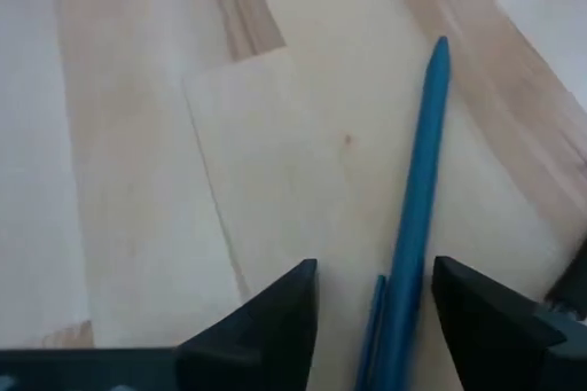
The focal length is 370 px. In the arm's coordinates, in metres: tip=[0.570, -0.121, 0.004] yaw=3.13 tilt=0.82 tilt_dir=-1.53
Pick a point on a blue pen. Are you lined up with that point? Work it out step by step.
Blue pen: at (416, 218)
Spot straight below the gripper: (375, 274)
Gap right in the picture ~ 0.012 m
Gap up in the picture ~ 0.013 m
Picture right, in the arm's axes = (cos(yaw), sin(yaw)) = (cos(3.13), sin(3.13)) = (-1.000, 0.012)
Picture up, in the arm's axes = (-sin(yaw), cos(yaw)) = (-0.012, -1.000)
Move = gap right * picture right + gap up * picture up = 0.012 * (-1.000, 0.012) + 0.013 * (-0.012, -1.000) = (-0.012, -0.013) m
Goal = tip + move = (0.570, -0.121) + (-0.012, -0.013) = (0.558, -0.134) m
Distance to move = sqrt((-0.012)**2 + (-0.013)**2) = 0.018 m
Lined up (within 0.02 m)? 0.018 < 0.02, so yes
